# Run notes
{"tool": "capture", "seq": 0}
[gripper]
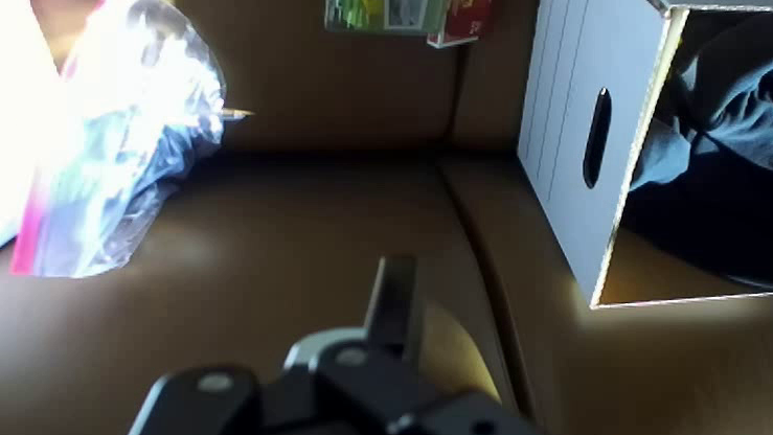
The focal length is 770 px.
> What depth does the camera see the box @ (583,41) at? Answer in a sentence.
Looking through the camera, the box @ (583,41) is about 712 mm away.
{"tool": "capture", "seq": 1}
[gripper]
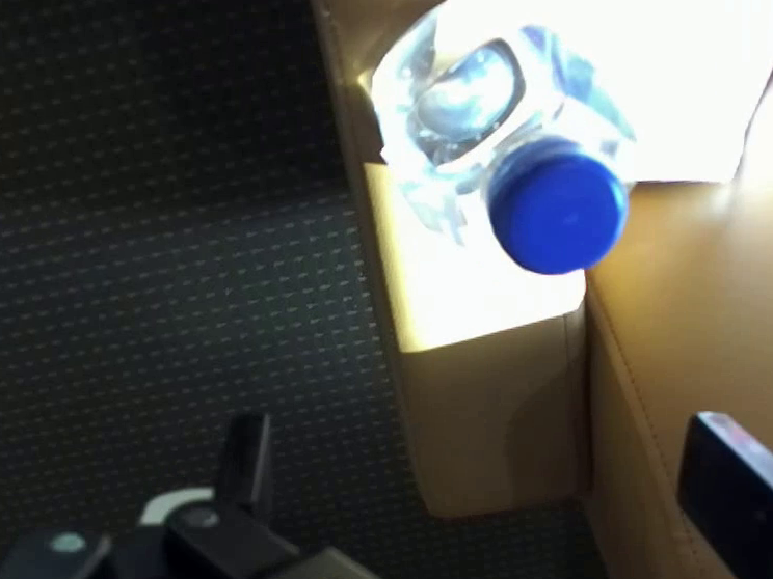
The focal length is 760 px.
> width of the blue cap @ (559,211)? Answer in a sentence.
The breadth of the blue cap @ (559,211) is about 28 mm.
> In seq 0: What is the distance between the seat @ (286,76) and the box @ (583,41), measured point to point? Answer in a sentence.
Between the seat @ (286,76) and the box @ (583,41), the distance is 301 mm.
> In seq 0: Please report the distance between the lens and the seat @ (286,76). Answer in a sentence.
The image puts the seat @ (286,76) at a depth of 777 mm.
